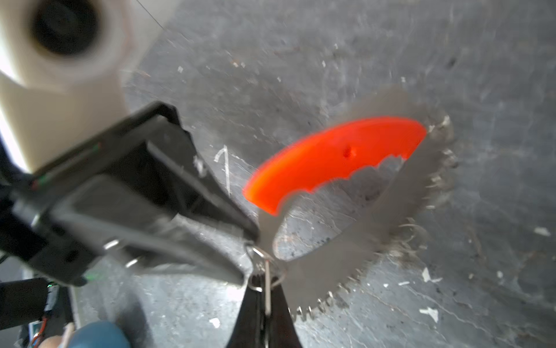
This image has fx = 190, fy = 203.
(1) Range to the keys at (267, 289)? Use a full sentence.
Solution: The camera is separated from the keys at (267, 289) by 79 mm.
(2) From this vantage point, how far off is the point at (203, 45)? Use a full sentence.
Solution: The camera sees the point at (203, 45) at a depth of 353 mm.
(3) Please tell me the depth of the point at (354, 323) as seen from the camera. Use a full sentence.
Solution: The camera is separated from the point at (354, 323) by 163 mm.
